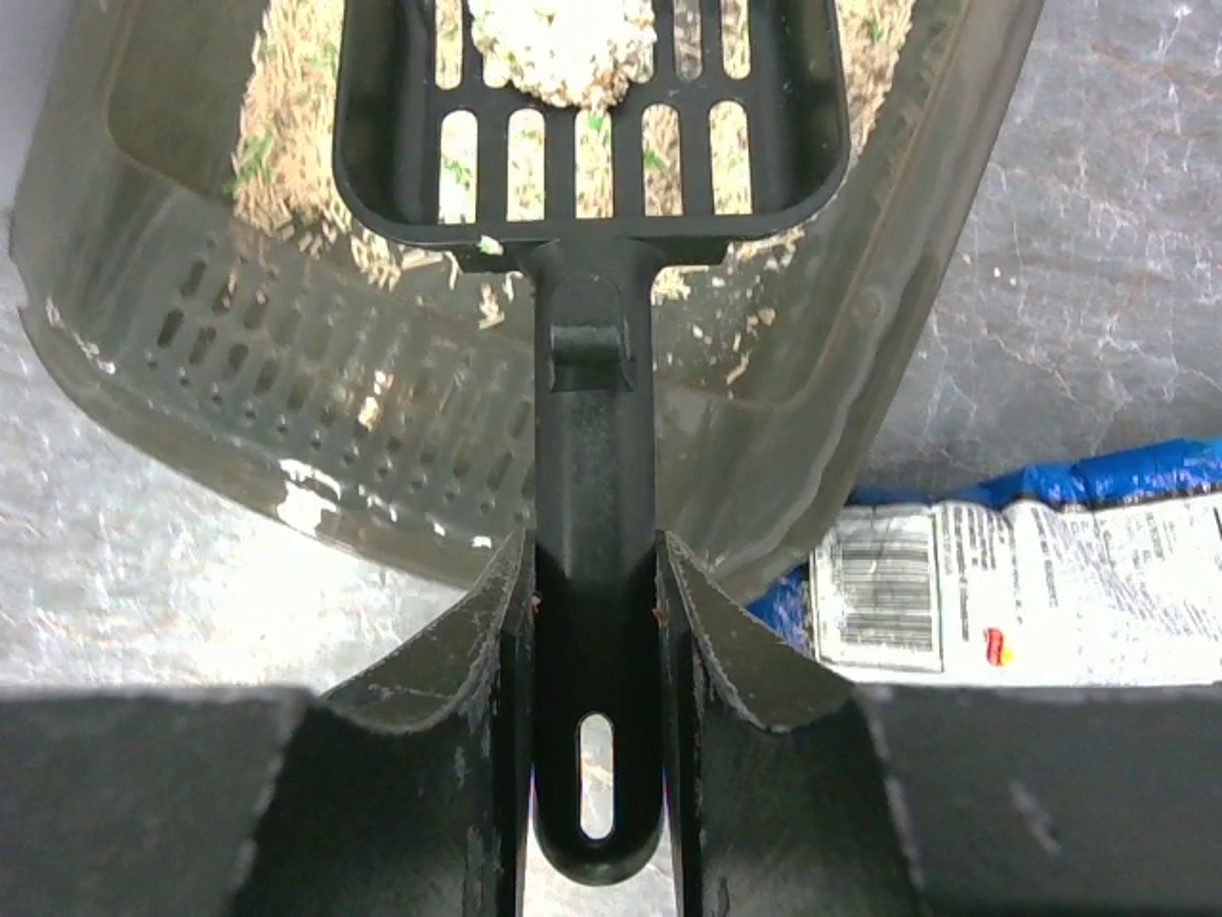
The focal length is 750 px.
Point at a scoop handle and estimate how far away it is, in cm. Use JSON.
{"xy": [596, 625], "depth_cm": 12.9}
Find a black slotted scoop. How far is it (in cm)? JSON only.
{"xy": [592, 268], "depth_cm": 13.9}
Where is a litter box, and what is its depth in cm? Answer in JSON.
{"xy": [354, 409], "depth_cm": 21.0}
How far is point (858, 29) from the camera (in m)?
0.283
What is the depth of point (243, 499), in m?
0.214
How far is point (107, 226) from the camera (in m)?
0.200
